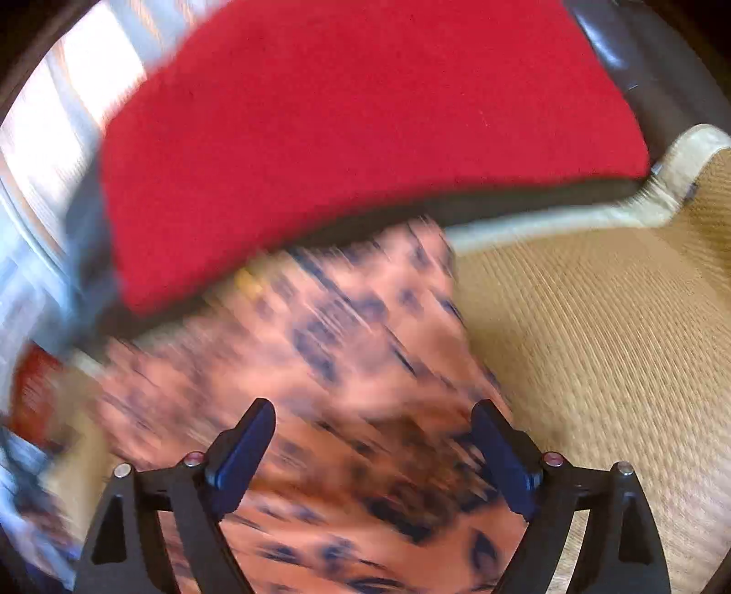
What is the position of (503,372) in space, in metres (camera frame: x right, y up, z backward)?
(0.113, -0.045, -0.201)

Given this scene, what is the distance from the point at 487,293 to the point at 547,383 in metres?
0.103

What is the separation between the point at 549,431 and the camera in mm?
162

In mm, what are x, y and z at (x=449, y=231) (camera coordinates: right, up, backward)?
(101, 98, -304)

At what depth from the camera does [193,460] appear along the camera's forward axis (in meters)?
0.073

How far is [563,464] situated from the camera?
63 millimetres

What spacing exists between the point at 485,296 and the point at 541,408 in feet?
0.382

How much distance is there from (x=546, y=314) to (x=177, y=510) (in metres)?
0.275

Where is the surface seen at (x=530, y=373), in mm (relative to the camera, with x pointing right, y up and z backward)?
(134, -46, -191)

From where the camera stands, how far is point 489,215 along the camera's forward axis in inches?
11.23

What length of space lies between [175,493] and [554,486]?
11.0 centimetres

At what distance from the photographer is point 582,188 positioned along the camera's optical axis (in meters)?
0.233

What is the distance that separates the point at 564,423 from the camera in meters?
0.159

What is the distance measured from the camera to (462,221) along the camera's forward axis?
29.6 cm

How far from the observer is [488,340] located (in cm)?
22.1

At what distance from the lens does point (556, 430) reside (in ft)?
0.523
